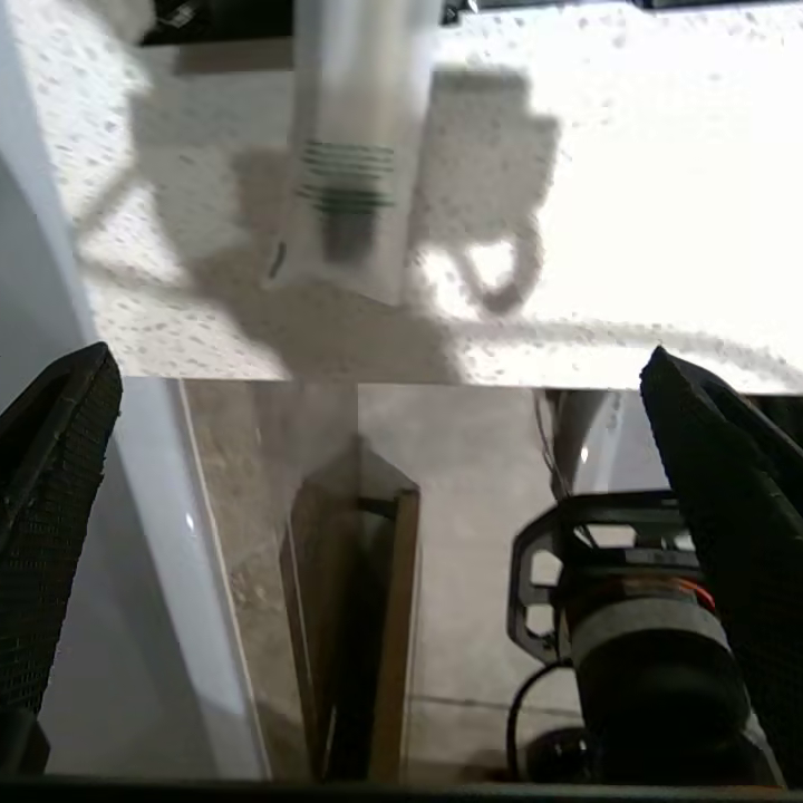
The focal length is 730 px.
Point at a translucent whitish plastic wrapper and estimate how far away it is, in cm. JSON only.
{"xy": [364, 40], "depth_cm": 18.2}
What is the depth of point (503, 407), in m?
1.135
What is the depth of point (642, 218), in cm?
24.7
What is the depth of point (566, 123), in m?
0.234
